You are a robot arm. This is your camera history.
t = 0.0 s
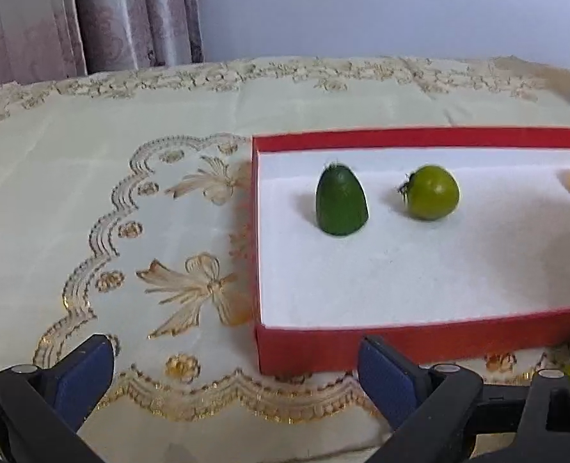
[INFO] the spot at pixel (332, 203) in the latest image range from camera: 289mm
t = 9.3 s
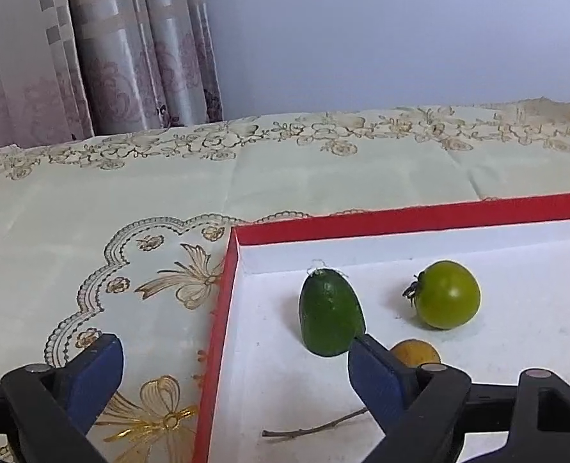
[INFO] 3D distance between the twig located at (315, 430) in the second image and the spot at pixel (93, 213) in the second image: 292mm
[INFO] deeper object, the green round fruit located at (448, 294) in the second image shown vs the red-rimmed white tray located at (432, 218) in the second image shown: the red-rimmed white tray
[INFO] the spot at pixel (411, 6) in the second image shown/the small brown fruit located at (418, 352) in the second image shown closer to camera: the small brown fruit located at (418, 352) in the second image shown
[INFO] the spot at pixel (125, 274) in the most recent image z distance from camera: 321mm
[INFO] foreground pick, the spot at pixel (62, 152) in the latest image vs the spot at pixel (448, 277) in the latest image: the spot at pixel (448, 277) in the latest image
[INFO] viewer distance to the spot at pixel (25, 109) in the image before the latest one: 509mm
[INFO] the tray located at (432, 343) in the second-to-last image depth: 207mm
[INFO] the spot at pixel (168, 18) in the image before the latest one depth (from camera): 1026mm
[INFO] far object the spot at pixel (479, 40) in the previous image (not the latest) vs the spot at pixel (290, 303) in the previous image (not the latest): the spot at pixel (479, 40) in the previous image (not the latest)
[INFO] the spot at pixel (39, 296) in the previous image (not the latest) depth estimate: 261mm
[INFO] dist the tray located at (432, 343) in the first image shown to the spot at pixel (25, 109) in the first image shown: 525mm
